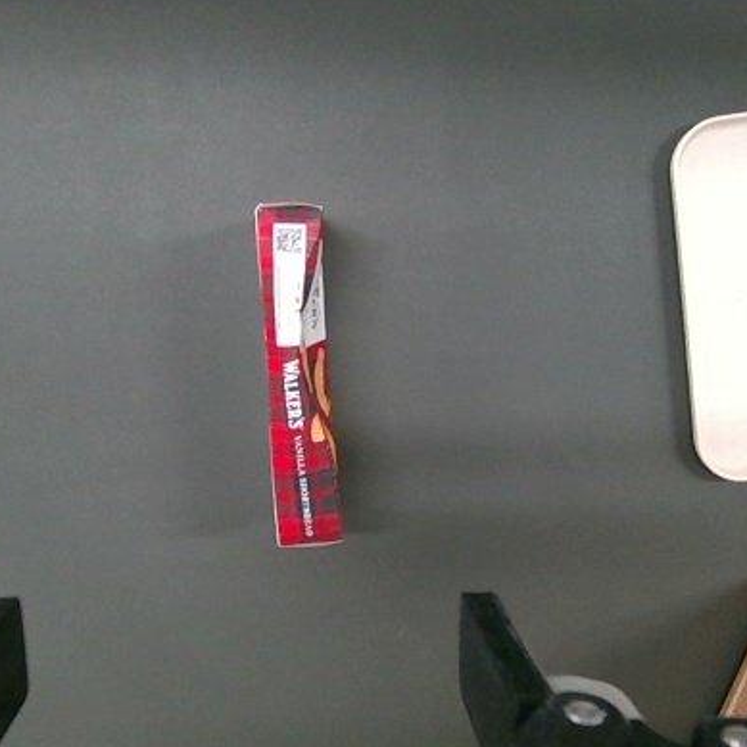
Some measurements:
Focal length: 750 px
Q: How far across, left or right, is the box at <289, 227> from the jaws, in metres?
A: right by 0.012 metres
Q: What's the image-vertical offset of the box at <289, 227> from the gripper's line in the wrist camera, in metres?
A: up by 0.084 metres
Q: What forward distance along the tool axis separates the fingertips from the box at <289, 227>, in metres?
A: about 0.294 metres
